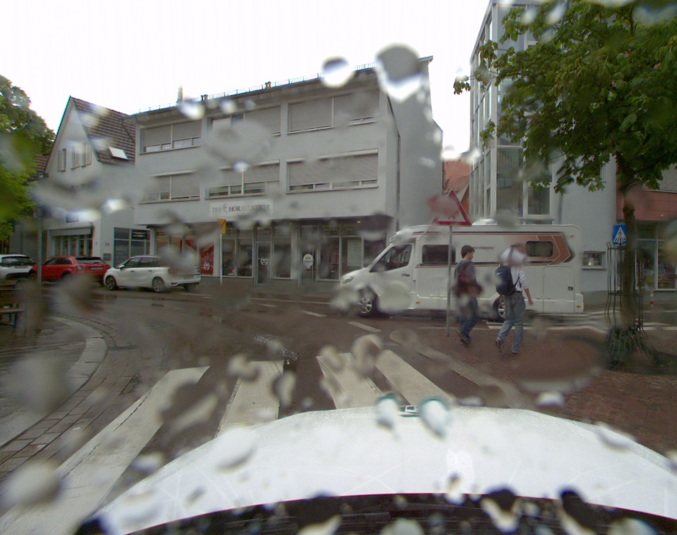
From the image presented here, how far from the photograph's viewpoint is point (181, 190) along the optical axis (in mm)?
21956

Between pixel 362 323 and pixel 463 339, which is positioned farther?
pixel 362 323

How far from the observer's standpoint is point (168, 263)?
18.6 meters

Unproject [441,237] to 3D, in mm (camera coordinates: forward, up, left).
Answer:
(10281, 823, -2902)

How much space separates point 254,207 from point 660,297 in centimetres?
1871

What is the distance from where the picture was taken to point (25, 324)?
1025 cm

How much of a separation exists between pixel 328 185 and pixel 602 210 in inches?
453

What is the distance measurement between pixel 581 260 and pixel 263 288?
14750 mm

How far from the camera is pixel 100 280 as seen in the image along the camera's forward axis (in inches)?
856

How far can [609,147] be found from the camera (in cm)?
447

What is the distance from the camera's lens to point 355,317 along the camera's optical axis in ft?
34.9

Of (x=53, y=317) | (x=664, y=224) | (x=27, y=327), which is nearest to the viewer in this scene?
(x=27, y=327)

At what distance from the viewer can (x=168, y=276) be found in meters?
18.4

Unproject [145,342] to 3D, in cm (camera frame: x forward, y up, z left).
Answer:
(824, -141, 359)

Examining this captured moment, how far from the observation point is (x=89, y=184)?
1073 inches

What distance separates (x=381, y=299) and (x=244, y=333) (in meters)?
3.85

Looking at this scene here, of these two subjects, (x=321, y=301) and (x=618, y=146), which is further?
(x=321, y=301)

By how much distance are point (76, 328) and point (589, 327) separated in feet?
39.3

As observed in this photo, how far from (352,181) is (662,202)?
12893 millimetres

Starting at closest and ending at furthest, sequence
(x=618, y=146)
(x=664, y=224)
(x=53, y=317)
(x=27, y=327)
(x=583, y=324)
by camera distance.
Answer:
(x=618, y=146), (x=583, y=324), (x=27, y=327), (x=53, y=317), (x=664, y=224)

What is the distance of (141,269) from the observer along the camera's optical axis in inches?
748

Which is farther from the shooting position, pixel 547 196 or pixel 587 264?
pixel 547 196

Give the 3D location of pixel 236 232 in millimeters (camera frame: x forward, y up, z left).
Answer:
(21169, 1787, 5043)
